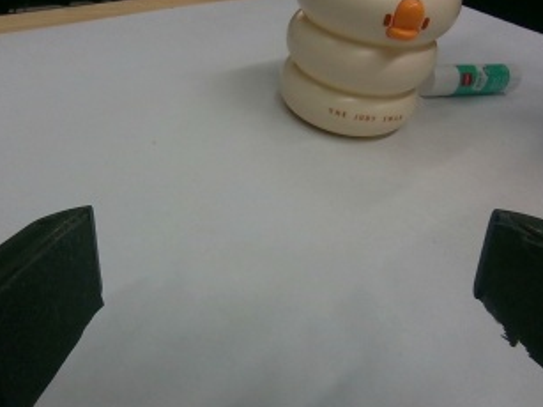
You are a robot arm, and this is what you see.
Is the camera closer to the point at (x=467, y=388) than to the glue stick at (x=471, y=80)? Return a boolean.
true
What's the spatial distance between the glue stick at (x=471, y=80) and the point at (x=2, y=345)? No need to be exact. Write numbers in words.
thirty-seven centimetres
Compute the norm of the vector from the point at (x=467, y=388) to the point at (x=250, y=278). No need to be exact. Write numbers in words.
ten centimetres
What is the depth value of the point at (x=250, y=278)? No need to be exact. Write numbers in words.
eighteen centimetres
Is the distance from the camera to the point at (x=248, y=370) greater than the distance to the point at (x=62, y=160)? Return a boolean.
false
